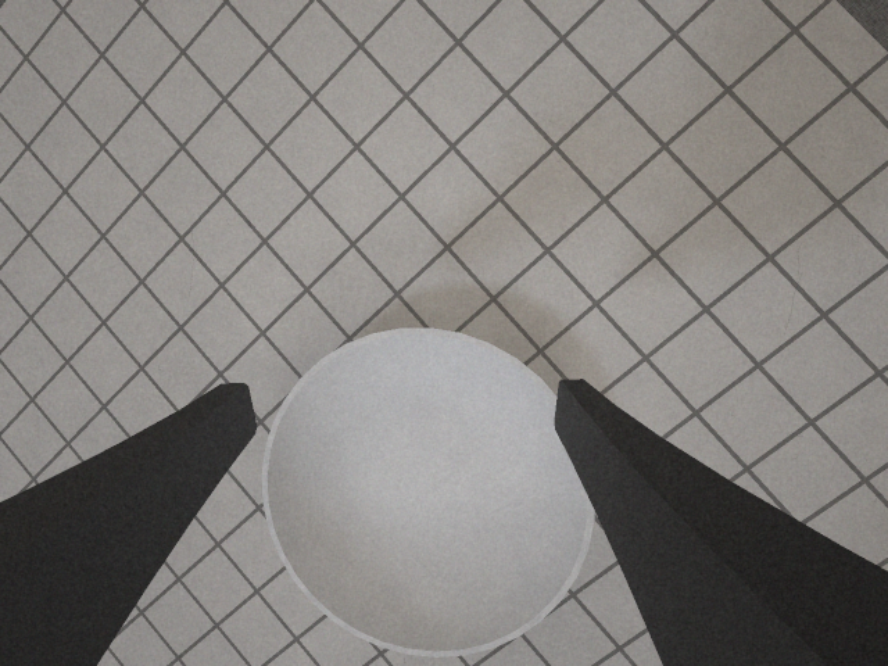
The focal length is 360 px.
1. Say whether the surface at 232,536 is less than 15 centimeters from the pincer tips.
nope
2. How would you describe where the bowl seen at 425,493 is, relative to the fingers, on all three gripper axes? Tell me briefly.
0.3 centimeters to the right, 9.1 centimeters down and 5.9 centimeters forward.
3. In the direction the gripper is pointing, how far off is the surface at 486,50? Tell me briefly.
Still 12.5 centimeters.
